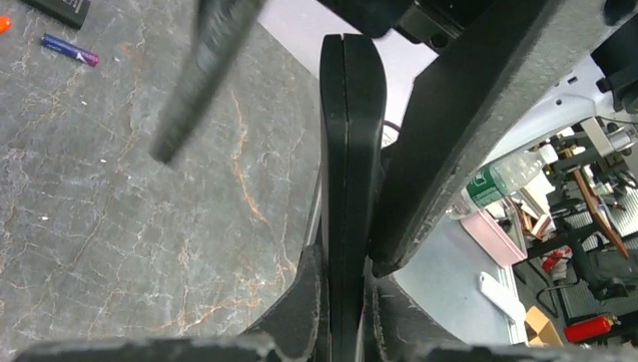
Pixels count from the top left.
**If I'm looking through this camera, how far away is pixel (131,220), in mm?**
368mm

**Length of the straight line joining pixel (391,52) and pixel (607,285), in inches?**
144.4in

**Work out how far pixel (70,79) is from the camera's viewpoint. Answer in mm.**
395mm

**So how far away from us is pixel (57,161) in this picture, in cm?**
35.0cm

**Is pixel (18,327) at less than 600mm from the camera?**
Yes

